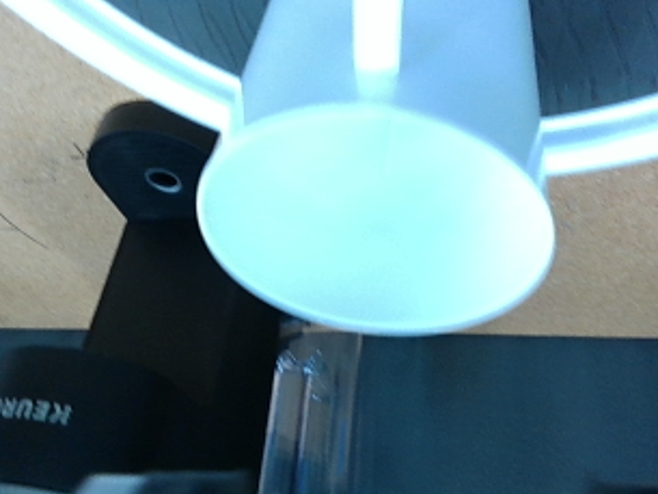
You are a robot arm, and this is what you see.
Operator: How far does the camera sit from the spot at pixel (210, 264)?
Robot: 53.7 centimeters.
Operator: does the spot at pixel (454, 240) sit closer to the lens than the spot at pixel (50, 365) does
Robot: Yes.
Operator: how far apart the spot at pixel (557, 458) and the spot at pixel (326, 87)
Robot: 63.9 centimeters.
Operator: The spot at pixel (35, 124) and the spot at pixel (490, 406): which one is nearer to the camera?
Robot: The spot at pixel (35, 124).
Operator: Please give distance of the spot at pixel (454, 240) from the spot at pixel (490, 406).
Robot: 59.2 centimeters.
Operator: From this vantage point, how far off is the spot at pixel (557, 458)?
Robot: 66.1 centimeters.
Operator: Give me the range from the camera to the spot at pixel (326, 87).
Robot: 11.4 centimeters.
